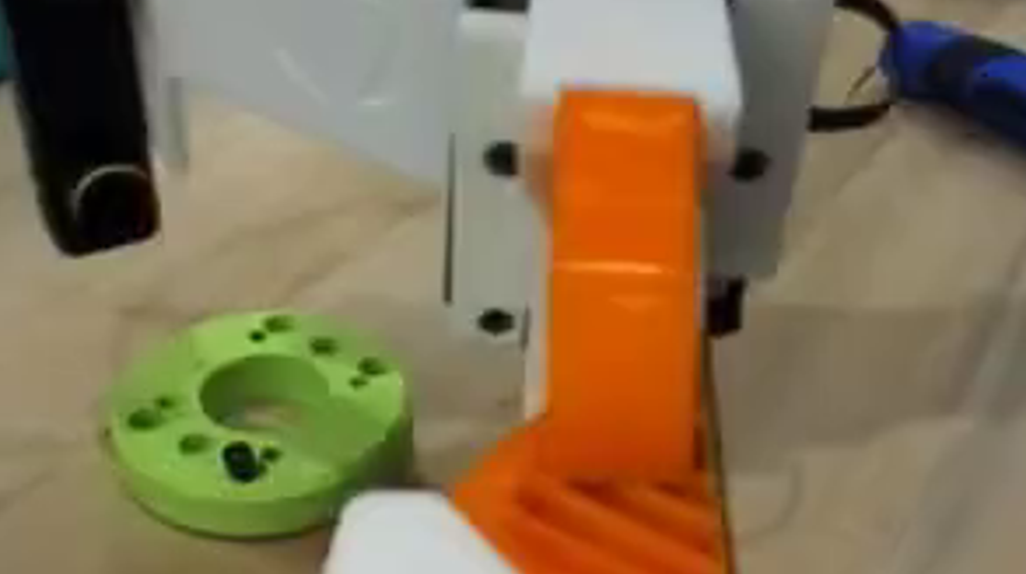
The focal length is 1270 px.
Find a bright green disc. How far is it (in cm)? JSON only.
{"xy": [257, 425], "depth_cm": 40.4}
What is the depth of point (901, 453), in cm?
43.8
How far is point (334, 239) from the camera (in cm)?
49.6
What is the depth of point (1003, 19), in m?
0.759
